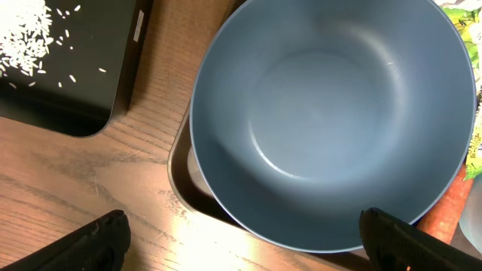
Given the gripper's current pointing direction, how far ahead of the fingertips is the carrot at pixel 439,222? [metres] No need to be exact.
Approximately 0.09 metres.
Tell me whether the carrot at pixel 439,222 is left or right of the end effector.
Right.
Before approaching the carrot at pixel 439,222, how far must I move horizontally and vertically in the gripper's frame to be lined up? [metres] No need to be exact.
Right: 0.18 metres, then down: 0.09 metres.
